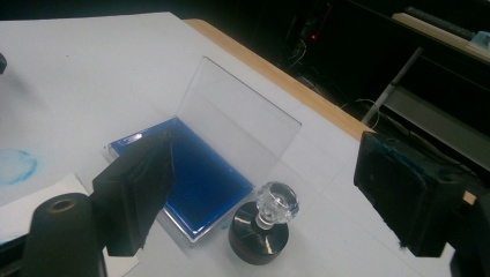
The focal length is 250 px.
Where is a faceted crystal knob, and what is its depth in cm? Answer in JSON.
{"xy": [277, 203], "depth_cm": 19.0}
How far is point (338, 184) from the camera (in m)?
0.323
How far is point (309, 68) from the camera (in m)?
2.042
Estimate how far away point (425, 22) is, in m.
1.108
